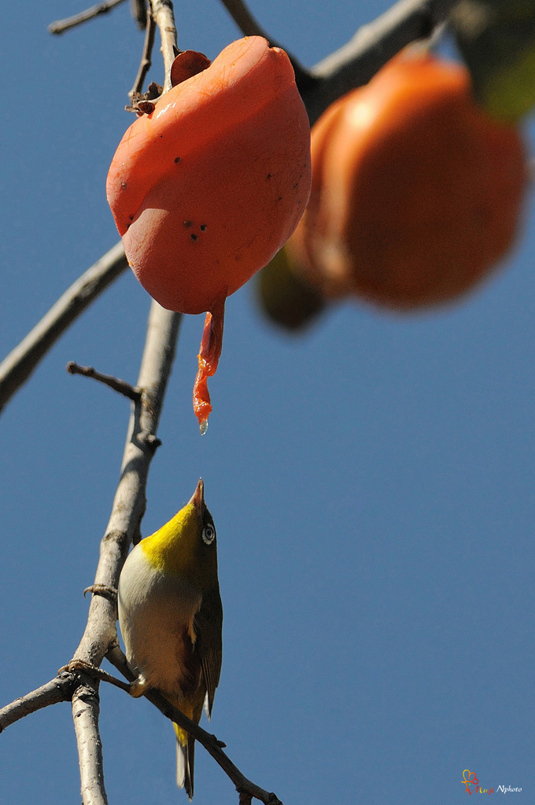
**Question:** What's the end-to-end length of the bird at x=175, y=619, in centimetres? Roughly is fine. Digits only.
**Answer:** 11

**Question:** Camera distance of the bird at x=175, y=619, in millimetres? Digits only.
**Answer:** 408

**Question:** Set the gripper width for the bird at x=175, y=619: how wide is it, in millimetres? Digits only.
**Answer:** 34

